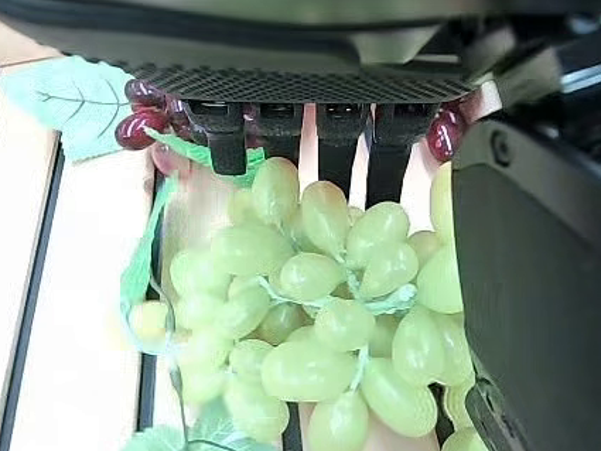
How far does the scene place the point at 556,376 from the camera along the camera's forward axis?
6.6 centimetres

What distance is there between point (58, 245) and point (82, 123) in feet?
0.25

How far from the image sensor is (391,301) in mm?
141

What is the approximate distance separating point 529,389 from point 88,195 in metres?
0.22

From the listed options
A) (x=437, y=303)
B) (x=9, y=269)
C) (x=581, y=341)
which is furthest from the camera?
(x=9, y=269)

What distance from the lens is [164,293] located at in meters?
0.19

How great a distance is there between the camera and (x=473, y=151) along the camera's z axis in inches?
2.82

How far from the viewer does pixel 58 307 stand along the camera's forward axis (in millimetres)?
196

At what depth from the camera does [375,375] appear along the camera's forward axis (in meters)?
0.14

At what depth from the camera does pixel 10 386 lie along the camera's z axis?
0.18 meters

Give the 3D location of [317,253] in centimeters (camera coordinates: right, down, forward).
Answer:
(0.6, 0.9, 14.3)

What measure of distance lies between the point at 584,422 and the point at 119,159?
0.23 m

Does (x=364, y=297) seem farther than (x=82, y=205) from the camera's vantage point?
No

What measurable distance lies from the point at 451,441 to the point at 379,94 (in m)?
0.12

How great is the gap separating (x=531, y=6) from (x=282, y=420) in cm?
13.8

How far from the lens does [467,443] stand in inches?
5.39

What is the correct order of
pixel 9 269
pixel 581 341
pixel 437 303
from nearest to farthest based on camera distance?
pixel 581 341 < pixel 437 303 < pixel 9 269

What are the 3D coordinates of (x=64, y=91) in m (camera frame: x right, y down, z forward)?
(-0.141, -0.080, 0.260)

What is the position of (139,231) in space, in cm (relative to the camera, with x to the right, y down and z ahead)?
(-8.0, 0.3, 21.5)

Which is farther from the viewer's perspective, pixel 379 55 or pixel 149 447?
pixel 149 447

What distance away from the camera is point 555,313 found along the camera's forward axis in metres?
0.06
